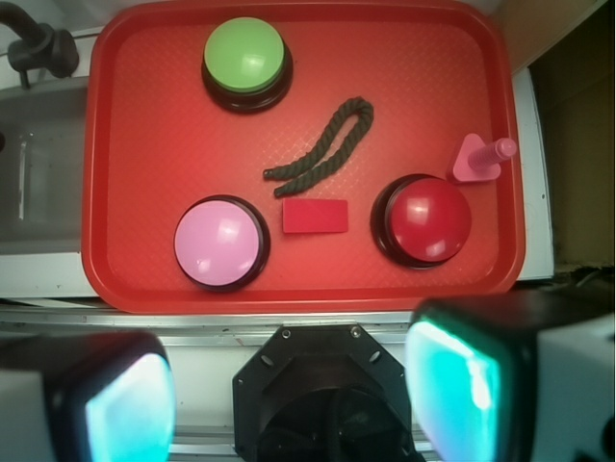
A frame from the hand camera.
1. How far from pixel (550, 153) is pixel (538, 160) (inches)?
0.6 in
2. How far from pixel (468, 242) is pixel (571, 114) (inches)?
6.7 in
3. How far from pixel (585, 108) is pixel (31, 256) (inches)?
21.9 in
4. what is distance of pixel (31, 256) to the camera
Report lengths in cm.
29.6 cm
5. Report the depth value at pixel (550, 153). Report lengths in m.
0.302 m
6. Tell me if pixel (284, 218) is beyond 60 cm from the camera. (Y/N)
N
